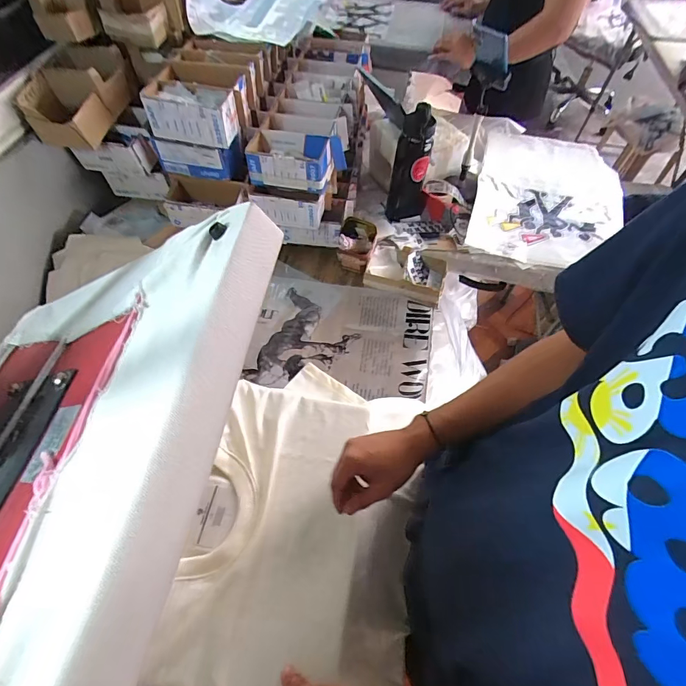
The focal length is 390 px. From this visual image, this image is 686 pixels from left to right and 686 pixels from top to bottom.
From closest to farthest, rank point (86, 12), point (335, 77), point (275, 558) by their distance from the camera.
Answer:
1. point (275, 558)
2. point (86, 12)
3. point (335, 77)

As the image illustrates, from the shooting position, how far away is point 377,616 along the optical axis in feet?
1.859

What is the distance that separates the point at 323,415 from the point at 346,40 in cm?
103.3

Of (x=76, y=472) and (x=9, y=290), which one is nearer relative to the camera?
(x=76, y=472)

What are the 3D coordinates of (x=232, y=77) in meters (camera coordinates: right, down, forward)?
(-0.223, -0.537, 0.796)

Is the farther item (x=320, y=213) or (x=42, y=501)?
(x=320, y=213)

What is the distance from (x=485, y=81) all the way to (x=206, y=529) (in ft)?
3.426

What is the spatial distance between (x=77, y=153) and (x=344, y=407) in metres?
0.790

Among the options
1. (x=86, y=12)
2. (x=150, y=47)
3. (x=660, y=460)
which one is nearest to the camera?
(x=660, y=460)

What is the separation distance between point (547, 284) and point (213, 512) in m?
0.875

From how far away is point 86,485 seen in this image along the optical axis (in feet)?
0.797

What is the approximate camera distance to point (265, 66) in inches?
33.71

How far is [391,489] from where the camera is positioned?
493mm

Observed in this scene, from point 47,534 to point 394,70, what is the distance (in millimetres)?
1597

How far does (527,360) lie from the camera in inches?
18.21

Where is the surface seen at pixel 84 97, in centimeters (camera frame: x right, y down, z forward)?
(-51.6, -49.1, 78.9)

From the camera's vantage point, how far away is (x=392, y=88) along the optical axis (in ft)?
4.876

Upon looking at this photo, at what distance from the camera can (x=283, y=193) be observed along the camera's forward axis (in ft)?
2.739

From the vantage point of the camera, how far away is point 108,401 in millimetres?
273

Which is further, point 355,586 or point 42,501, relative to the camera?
point 355,586

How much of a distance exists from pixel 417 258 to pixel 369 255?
4.37 inches

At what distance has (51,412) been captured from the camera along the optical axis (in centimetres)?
33.6

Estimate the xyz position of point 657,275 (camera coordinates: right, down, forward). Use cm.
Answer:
(20.6, -4.4, 25.9)
